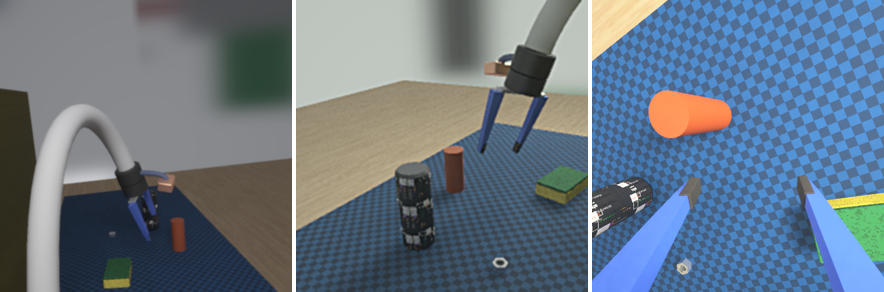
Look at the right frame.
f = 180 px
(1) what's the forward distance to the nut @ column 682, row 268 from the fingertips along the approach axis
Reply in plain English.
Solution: Moving straight along its axis, the tool tip reaches the level of the nut @ column 682, row 268 after 0.07 m.
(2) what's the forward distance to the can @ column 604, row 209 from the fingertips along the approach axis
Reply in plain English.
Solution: Moving straight along its axis, the tool tip reaches the level of the can @ column 604, row 209 after 0.04 m.
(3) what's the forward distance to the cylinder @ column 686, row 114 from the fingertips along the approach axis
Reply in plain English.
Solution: Moving straight along its axis, the tool tip reaches the level of the cylinder @ column 686, row 114 after 0.02 m.
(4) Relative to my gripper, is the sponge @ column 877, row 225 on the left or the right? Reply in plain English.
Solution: To bring the tool in line with the sponge @ column 877, row 225, nudge it right.
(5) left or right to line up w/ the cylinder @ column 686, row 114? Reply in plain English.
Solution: The side of the gripper that the cylinder @ column 686, row 114 is on is the left.
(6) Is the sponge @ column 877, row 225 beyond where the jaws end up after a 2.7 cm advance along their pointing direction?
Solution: No.
